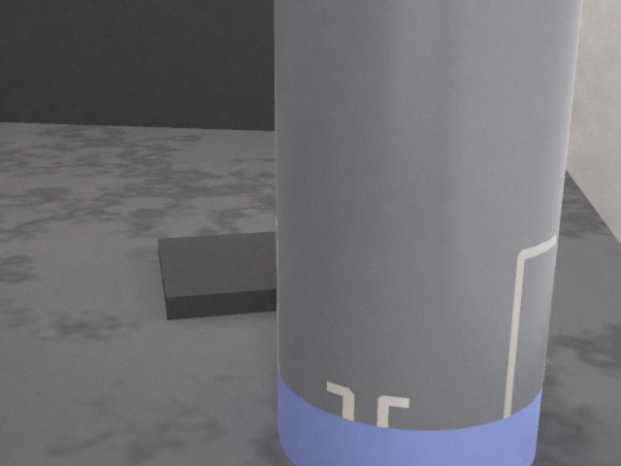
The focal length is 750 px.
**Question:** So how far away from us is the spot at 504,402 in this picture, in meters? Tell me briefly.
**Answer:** 0.126 meters or so.

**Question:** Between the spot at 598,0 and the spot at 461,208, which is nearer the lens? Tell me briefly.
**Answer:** The closer one is the spot at 461,208.

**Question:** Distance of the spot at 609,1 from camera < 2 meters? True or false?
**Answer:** false

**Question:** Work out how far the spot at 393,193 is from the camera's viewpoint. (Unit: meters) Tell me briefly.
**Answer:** Around 0.113 meters.

